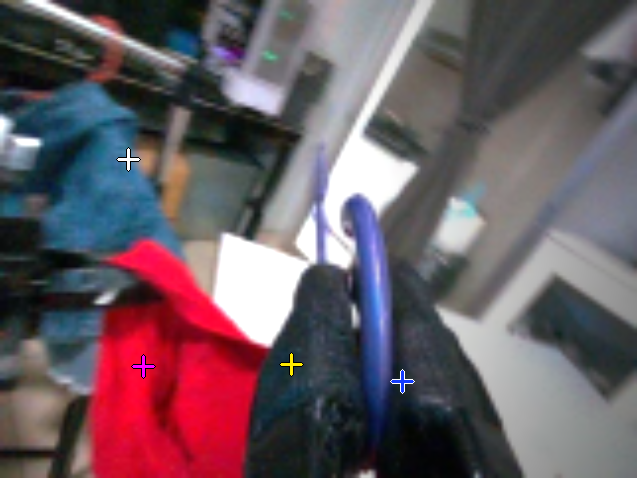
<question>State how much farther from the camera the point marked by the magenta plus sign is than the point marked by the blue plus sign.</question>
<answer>187 mm</answer>
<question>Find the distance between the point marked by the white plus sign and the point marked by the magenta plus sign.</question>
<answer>316 mm</answer>
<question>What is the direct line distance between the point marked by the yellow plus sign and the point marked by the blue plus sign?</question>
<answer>17 mm</answer>
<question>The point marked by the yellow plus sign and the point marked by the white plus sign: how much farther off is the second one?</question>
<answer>423 mm</answer>
